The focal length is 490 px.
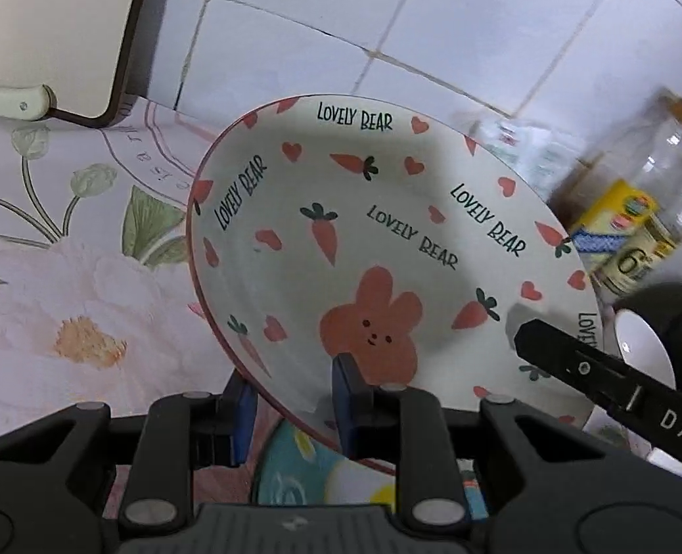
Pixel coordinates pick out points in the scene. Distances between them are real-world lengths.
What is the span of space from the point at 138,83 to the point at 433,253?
34.3 cm

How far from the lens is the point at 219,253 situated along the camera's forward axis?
0.169 meters

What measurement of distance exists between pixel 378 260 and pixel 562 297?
95mm

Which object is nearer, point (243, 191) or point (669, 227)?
point (243, 191)

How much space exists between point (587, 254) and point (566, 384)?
347mm

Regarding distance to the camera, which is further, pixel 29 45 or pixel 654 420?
pixel 29 45

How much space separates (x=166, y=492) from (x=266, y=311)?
0.369ft

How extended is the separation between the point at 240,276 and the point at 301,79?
0.300m

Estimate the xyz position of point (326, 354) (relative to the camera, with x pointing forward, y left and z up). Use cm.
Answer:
(18.2, 0.5, -2.9)

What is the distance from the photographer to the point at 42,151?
0.335 meters

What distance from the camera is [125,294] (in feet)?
1.002

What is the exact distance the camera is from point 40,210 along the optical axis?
30.9 centimetres

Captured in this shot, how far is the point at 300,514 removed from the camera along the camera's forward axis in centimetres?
6.2

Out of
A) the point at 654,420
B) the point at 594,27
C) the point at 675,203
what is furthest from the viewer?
the point at 675,203

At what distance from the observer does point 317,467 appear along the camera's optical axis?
0.266m

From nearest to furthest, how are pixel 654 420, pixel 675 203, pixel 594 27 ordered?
pixel 654 420 < pixel 594 27 < pixel 675 203

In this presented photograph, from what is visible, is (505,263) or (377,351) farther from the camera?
(505,263)

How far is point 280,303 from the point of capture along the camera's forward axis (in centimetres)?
18.3

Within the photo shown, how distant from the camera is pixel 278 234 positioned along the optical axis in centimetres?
20.1

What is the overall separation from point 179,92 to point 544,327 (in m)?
0.386

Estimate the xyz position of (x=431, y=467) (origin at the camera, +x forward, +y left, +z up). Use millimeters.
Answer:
(75, -15, -31)

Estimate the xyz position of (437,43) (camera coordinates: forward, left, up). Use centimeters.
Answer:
(38.5, -8.8, 20.0)

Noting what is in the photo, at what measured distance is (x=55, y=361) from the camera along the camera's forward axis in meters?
0.258
